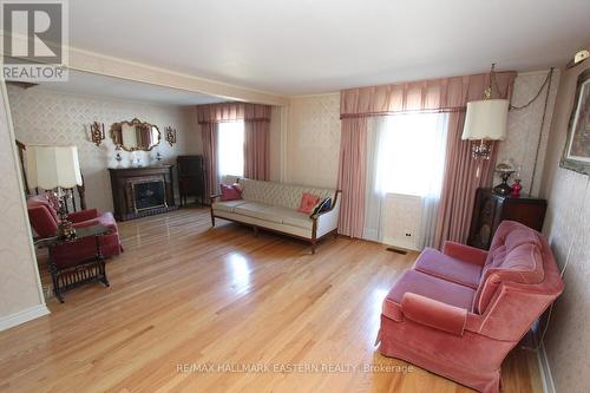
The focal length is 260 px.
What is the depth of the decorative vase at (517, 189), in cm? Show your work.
Edges: (519, 179), (514, 197)
Actual span ≈ 19.1 cm
Apparent span = √((519 − 514)² + (197 − 179)²) = 19 px
Distance = focal length × actual span ÷ apparent span = 260 × 19.1 ÷ 19 = 261.4 cm
